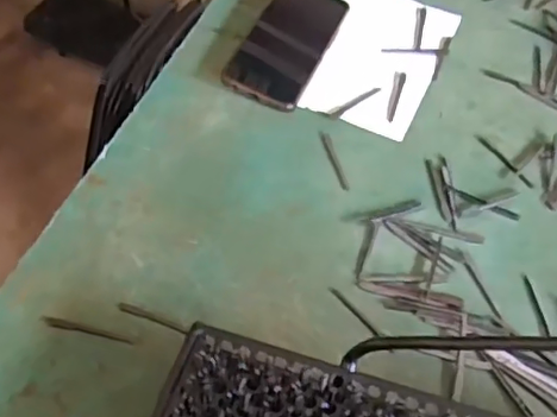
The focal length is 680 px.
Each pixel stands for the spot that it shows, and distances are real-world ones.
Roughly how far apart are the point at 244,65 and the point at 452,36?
0.750 feet

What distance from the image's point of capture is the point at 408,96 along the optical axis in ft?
2.153

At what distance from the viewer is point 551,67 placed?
696mm

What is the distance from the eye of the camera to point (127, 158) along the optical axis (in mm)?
585

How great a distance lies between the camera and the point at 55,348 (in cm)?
48.3

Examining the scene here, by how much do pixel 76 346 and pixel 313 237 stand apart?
0.200m

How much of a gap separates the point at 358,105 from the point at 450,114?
8.8 cm

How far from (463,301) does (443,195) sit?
105mm

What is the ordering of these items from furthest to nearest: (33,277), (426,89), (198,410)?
(426,89) > (33,277) > (198,410)

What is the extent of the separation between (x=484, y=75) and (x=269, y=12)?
0.227 meters

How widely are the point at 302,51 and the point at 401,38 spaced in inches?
4.28

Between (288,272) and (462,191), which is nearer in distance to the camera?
(288,272)

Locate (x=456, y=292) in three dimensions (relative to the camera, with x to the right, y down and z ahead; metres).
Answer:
(0.139, 0.066, 0.528)

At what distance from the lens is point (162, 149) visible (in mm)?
594

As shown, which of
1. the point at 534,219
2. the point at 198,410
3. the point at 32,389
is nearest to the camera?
the point at 198,410

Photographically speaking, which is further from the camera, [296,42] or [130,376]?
[296,42]

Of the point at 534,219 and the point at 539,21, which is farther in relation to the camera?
the point at 539,21

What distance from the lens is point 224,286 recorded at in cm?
51.9

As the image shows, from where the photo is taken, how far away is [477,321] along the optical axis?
1.682 feet

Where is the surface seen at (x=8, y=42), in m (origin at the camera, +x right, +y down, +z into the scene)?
(-0.622, -0.384, 1.566)

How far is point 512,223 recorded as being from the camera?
0.569 meters

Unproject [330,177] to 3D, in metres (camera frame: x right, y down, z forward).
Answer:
(0.045, -0.027, 0.591)

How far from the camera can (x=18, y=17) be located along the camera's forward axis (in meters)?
1.635
